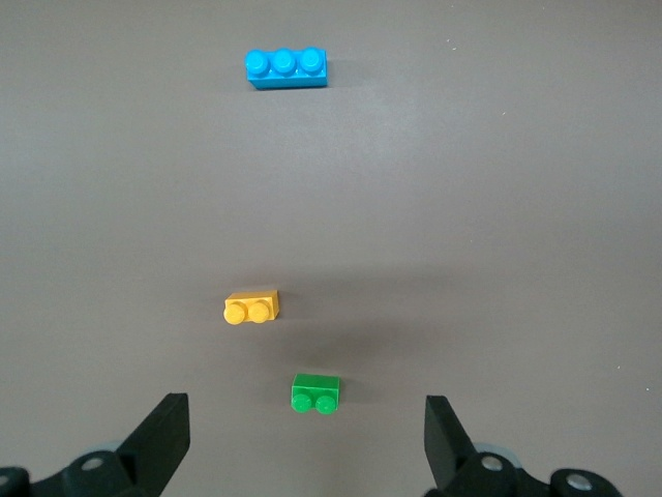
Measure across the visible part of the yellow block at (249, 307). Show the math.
Physical size ≈ 7.0 cm
Endpoints: (224, 309), (279, 305)
Apparent size = √((279 − 224)² + (309 − 305)²) = 55 px
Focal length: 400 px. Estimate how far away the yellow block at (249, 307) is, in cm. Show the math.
Depth = focal length × physical size ÷ apparent size = 400 × 7.0 ÷ 55 = 50.9 cm
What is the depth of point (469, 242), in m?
0.535
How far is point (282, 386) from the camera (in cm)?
58.1
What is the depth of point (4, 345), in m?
0.586
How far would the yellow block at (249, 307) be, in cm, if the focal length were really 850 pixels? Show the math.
Depth = focal length × physical size ÷ apparent size = 850 × 7.0 ÷ 55 = 108.2 cm
